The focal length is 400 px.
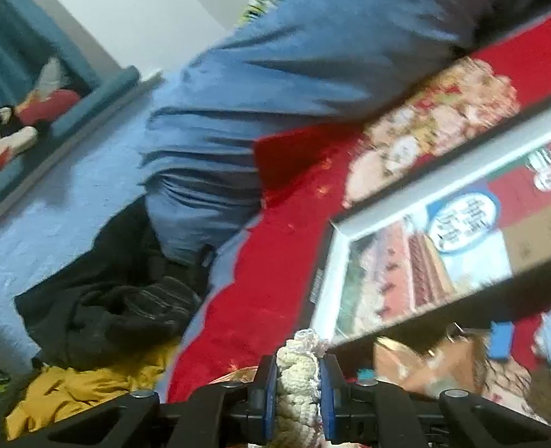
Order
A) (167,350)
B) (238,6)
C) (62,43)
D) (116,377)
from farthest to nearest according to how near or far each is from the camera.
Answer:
(238,6)
(62,43)
(167,350)
(116,377)

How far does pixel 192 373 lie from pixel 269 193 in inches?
16.30

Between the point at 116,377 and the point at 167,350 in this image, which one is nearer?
the point at 116,377

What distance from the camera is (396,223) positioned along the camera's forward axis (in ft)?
1.464

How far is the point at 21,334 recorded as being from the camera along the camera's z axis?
0.857 m

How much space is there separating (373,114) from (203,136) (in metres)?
0.328

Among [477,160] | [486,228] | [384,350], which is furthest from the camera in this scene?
[477,160]

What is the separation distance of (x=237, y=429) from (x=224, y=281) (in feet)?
2.070

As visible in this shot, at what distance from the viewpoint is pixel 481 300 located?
245mm

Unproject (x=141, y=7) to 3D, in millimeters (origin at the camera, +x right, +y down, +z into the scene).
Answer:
(-492, -796, 1294)

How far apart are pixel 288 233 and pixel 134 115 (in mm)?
789

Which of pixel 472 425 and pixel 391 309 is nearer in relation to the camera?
pixel 472 425

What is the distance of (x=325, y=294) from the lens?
429 mm

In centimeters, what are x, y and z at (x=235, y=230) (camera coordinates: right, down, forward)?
(-8.7, 1.4, 88.4)

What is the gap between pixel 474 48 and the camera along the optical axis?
66.4 centimetres

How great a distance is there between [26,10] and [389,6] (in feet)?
4.227

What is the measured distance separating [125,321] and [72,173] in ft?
2.002

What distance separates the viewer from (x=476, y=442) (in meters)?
0.058

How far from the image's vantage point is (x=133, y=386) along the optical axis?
0.602 m

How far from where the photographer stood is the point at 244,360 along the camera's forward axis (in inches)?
18.27

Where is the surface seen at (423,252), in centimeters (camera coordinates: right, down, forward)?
(14.1, 2.6, 37.3)

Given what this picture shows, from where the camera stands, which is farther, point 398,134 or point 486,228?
point 398,134

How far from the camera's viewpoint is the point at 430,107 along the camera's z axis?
61.4 cm
